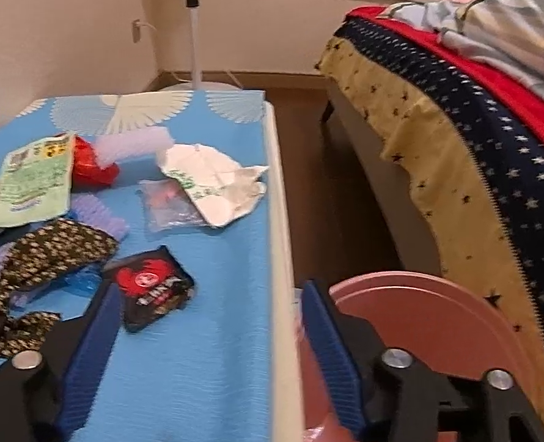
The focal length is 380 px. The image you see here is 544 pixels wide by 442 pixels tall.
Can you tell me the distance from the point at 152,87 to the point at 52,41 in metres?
0.847

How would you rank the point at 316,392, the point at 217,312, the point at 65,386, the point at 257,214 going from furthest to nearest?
the point at 316,392 > the point at 257,214 > the point at 217,312 > the point at 65,386

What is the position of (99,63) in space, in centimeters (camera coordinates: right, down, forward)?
(-48.2, -45.2, 92.6)

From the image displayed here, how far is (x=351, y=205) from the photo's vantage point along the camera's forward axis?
1.012 metres

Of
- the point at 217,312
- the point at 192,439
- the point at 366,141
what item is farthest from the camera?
the point at 366,141

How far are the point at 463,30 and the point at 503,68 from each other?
0.503ft

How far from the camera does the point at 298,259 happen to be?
84.0 centimetres

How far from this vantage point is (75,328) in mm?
82

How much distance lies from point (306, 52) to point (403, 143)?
114.4cm

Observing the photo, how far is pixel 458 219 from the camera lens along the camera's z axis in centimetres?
43.2

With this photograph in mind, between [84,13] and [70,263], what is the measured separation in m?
0.825

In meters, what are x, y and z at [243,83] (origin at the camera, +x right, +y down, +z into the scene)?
(-0.116, -0.613, 1.600)

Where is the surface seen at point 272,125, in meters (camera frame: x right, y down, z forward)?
(0.003, -0.146, 0.562)

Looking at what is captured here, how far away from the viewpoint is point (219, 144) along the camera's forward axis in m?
0.490

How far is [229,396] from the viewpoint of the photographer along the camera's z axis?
0.223m

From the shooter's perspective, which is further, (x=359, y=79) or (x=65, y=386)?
(x=359, y=79)

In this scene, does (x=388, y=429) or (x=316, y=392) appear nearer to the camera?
(x=388, y=429)

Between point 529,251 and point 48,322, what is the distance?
413mm

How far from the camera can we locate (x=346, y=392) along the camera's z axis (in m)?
0.080

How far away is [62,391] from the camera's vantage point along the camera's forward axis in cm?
6.4

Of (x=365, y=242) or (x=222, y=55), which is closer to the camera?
(x=365, y=242)

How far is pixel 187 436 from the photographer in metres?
0.201

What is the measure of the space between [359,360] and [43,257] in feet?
0.903
